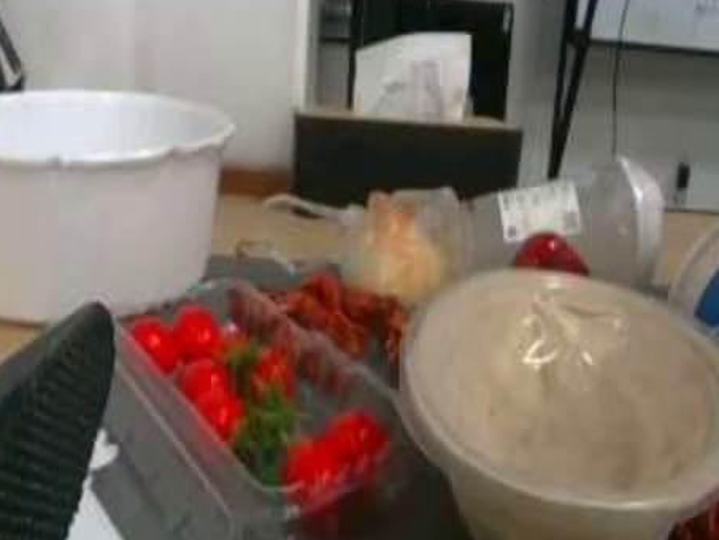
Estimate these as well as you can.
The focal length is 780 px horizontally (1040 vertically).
lidded translucent bowl pixel ... [572, 431]
farther from lens, the white tub at [62, 192] or the spot at pixel [640, 362] ... The white tub at [62, 192].
the spot at pixel [391, 404] depth ... 370 mm.
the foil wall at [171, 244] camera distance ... Not in the image.
